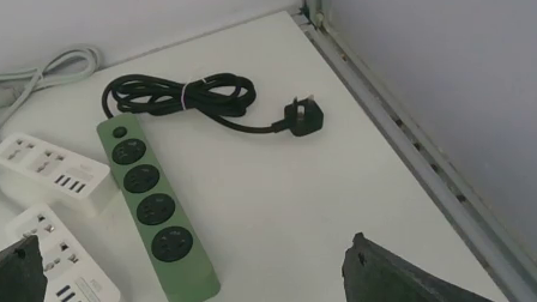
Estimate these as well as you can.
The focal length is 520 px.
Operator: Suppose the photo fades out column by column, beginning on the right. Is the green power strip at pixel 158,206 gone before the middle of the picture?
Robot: no
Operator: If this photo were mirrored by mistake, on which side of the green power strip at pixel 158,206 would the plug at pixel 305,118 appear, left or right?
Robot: left
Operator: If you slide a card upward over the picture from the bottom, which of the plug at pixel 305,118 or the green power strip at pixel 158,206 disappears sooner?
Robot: the green power strip
